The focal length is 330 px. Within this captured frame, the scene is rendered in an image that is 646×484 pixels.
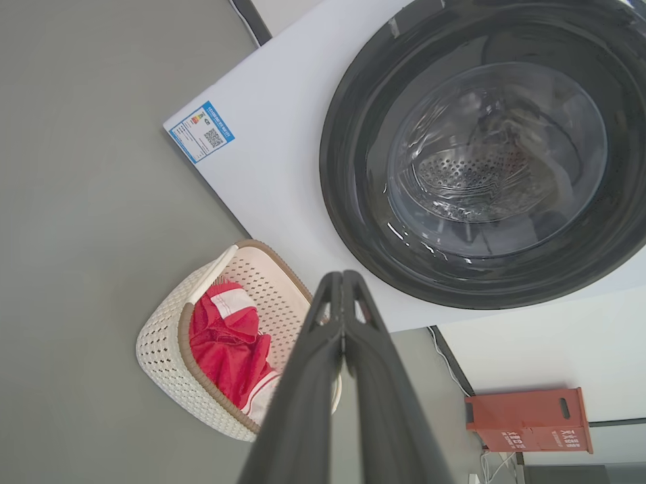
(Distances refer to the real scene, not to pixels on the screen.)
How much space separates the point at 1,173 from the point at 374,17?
0.55m

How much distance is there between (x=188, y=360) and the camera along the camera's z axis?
39.3 centimetres

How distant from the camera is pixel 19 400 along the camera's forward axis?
0.38 meters

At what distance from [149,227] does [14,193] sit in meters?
0.19

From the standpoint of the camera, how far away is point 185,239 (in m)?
0.66

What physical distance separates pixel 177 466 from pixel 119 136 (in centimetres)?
56.7

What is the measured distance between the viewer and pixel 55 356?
1.412 feet

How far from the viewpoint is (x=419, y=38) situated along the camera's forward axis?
434mm

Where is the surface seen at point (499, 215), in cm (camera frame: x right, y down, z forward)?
(31.8, -4.8, 57.4)

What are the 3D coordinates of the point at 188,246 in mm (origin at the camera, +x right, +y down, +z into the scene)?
(-259, 10, 658)

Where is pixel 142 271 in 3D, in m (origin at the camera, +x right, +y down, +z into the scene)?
(-0.301, 0.049, 0.568)

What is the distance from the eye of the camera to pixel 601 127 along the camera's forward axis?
42.6 centimetres

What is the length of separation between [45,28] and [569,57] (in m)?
0.81

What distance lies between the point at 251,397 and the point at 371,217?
376mm

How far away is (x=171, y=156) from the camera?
2.305ft

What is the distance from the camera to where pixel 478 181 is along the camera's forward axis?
56.1cm

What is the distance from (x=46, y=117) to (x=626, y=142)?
2.807 feet

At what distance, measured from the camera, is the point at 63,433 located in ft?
1.31

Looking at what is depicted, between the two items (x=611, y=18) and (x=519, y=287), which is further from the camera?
(x=519, y=287)

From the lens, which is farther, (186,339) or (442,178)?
(442,178)
